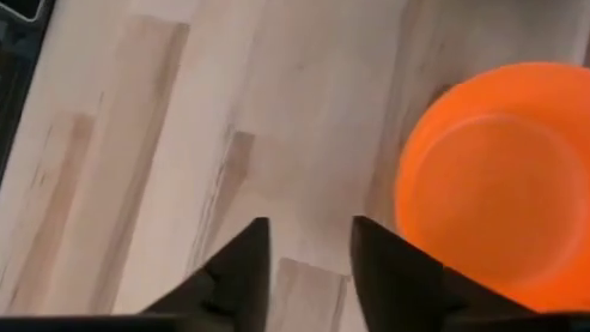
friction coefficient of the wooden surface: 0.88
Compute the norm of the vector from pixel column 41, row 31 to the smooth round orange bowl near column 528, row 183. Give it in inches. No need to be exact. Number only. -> 12
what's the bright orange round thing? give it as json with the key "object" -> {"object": "bowl"}
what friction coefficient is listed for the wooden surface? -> 0.88
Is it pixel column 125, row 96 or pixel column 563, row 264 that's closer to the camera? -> pixel column 563, row 264
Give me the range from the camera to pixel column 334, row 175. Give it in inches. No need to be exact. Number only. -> 9
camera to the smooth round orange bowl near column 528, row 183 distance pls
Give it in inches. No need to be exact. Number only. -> 8
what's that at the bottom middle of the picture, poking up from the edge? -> it looks like the two black fingers of a gripper.
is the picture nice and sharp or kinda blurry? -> it's kinda blurry, with soft edges and not much fine detail.
